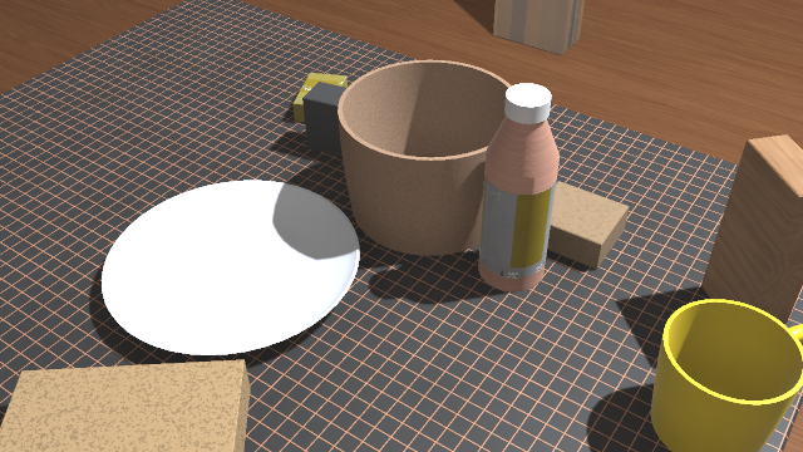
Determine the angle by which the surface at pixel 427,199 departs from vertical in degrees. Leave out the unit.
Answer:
2
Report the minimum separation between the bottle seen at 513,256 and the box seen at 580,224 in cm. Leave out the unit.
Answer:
1
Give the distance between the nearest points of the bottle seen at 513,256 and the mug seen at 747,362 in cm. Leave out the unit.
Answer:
12
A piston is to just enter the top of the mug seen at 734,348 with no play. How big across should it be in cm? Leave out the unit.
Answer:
8
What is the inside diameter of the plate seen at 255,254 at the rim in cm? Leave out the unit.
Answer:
19
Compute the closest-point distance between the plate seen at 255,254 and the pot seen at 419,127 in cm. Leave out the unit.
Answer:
1
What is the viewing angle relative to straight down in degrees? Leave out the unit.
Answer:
49
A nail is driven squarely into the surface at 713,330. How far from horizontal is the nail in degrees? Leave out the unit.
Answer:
4
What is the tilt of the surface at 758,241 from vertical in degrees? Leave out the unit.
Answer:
0
